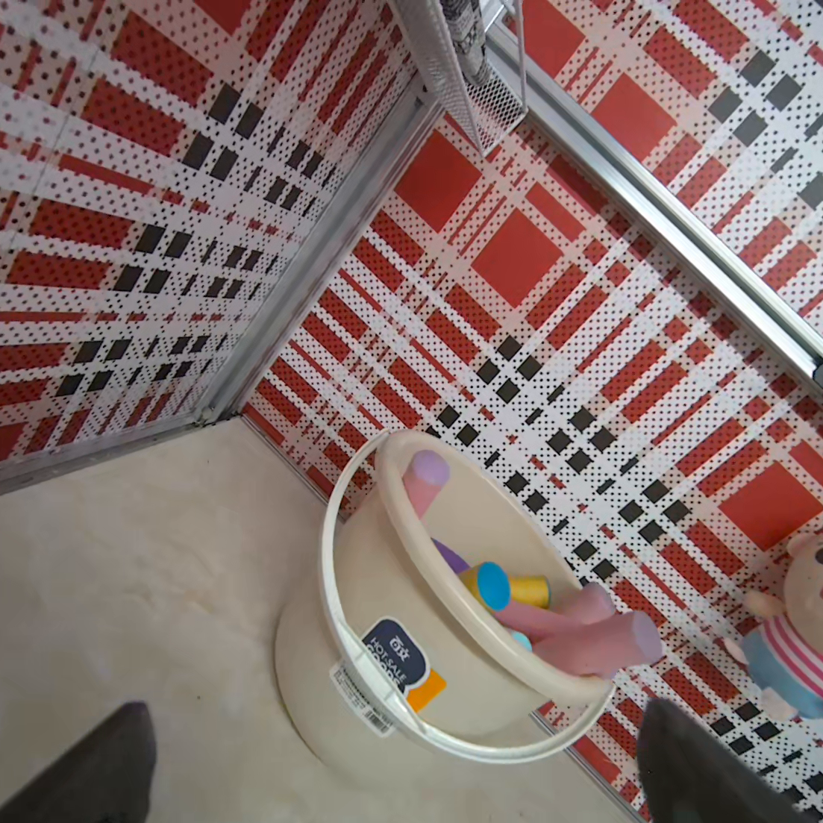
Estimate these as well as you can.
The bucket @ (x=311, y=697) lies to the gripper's left.
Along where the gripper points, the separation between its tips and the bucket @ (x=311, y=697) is 0.167 m.
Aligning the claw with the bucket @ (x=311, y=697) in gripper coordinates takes 0.055 m left and 0.207 m down.
